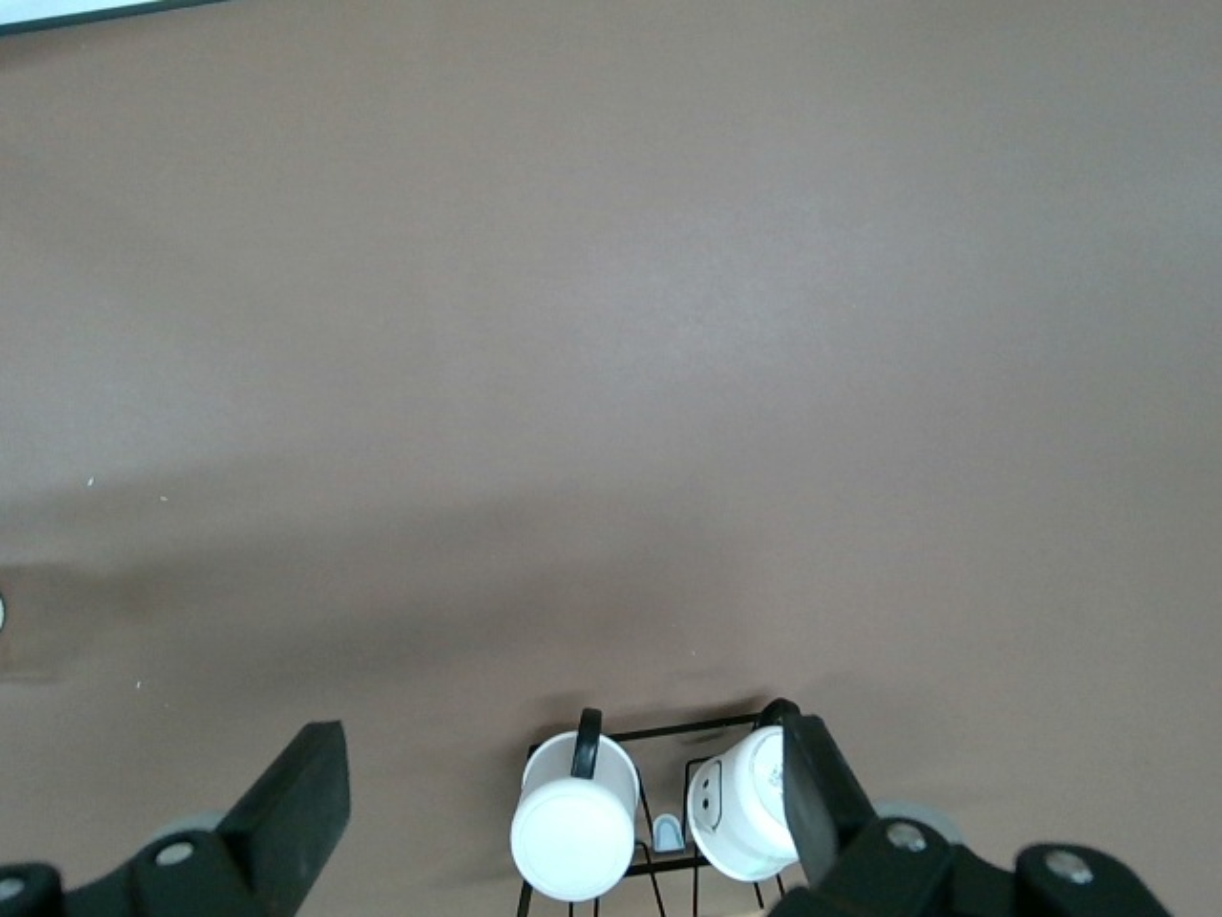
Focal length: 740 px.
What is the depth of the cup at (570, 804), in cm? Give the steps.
Physical size ≈ 8.0 cm
Edges: (520, 800), (634, 810)
Size in the image = sqrt((634 - 520)^2 + (810 - 800)^2) = 114 px
Distance = focal length * physical size / size in the image = 740 * 8.0 / 114 = 51.9 cm
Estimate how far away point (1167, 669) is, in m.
0.649
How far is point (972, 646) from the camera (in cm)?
64.8
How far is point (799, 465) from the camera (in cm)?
63.2
